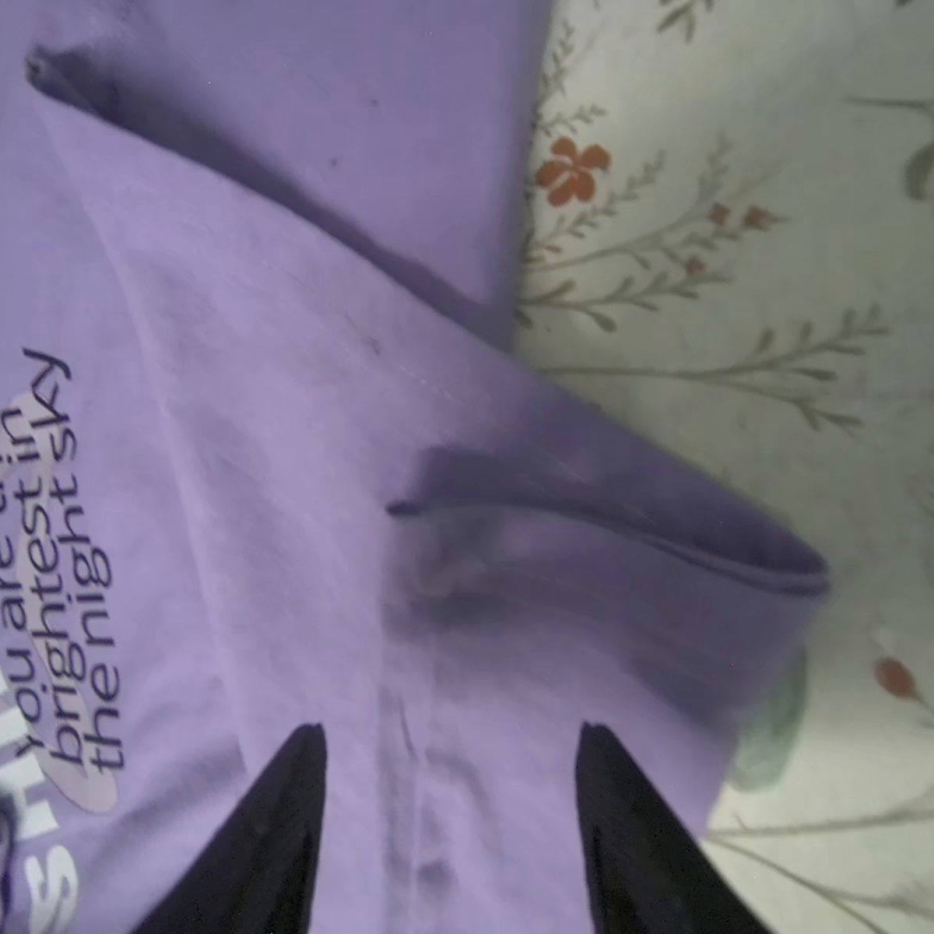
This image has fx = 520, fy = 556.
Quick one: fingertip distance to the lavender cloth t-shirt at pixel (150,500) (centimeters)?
11.4 cm
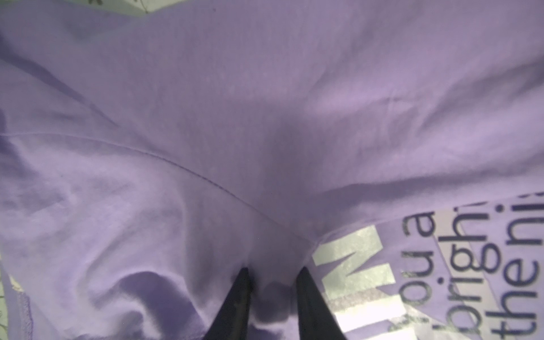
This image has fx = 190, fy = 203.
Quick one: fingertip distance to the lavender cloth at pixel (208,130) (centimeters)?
7.4 cm
